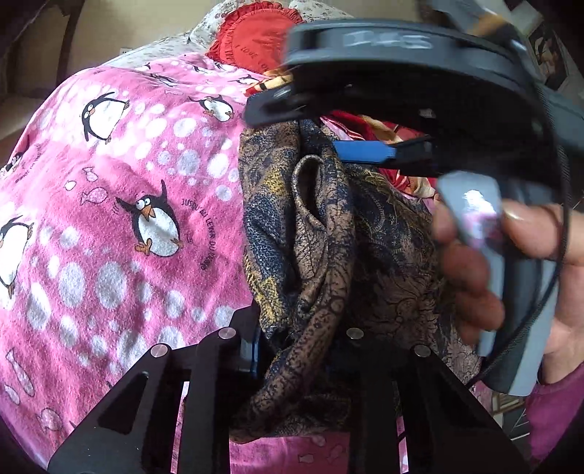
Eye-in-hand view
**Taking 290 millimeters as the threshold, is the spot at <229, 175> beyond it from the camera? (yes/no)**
No

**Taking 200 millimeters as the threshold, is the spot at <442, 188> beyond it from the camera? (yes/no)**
No

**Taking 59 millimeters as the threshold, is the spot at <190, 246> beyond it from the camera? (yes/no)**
Yes

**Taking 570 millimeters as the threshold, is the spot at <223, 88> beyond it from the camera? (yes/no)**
No

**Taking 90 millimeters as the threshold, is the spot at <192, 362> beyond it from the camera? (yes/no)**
No

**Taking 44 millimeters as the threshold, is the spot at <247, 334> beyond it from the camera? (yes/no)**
Yes

